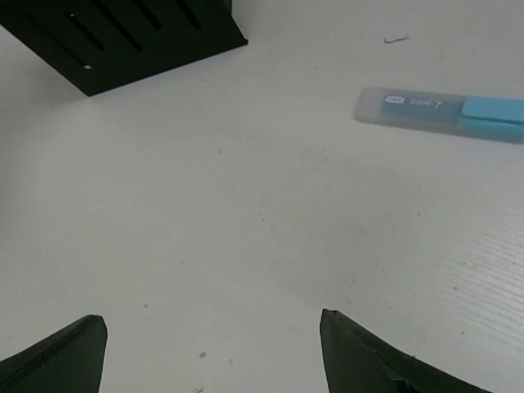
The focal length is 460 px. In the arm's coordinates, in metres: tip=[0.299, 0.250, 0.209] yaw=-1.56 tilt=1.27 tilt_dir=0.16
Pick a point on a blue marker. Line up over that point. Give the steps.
Blue marker: pixel (509, 120)
Where the gripper would land: (338, 379)
Error right in the image ~ 0.128 m
Error up in the image ~ 0.148 m
Image right, in the arm's axes = (cos(yaw), sin(yaw)) = (cos(-1.56), sin(-1.56)) = (0.011, -1.000)
Image up, in the arm's axes = (-sin(yaw), cos(yaw)) = (1.000, 0.011)
Move = error right * image right + error up * image up = 0.128 * (0.011, -1.000) + 0.148 * (1.000, 0.011) = (0.149, -0.126) m
Target = tip + move = (0.299, 0.250) + (0.149, -0.126) = (0.448, 0.124) m
Distance to move = sqrt(0.149**2 + (-0.126)**2) = 0.195 m
Lined up already (within 0.02 m)? 0.195 >= 0.02, so no
